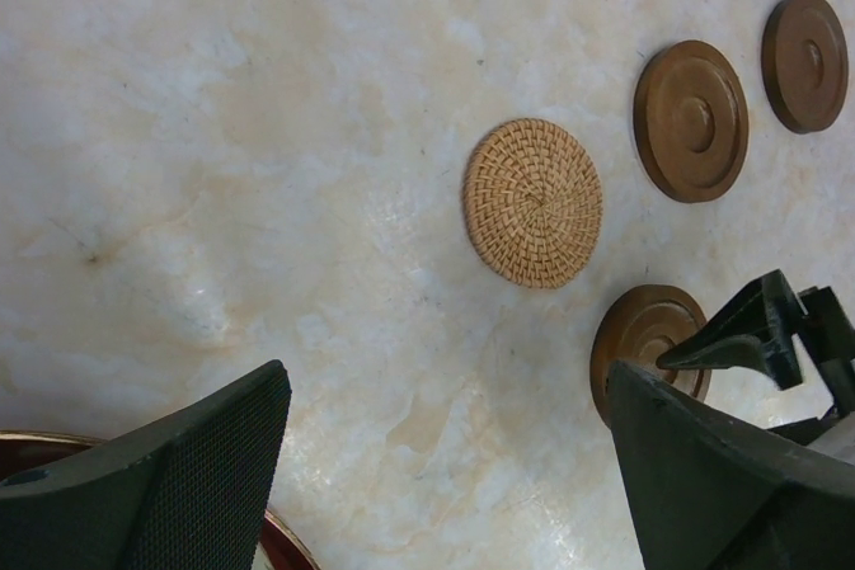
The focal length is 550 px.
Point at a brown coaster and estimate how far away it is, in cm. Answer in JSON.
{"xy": [534, 191], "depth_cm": 31.7}
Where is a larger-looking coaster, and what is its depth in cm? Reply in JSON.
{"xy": [803, 51], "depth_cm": 44.3}
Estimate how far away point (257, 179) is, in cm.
24.8
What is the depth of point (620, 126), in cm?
35.6
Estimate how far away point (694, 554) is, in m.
0.097
